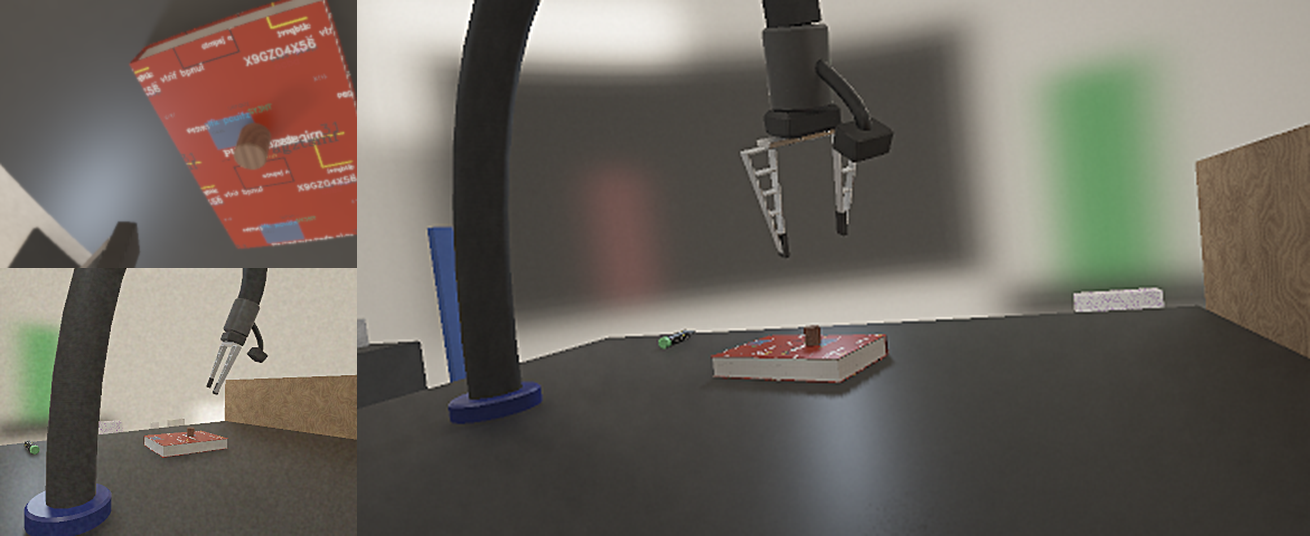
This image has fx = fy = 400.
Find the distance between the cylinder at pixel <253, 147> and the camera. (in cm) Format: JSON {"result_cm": 22.8}
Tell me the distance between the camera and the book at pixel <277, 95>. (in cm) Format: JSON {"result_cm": 22.8}
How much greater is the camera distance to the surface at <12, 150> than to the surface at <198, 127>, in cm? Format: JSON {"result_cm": 12.5}
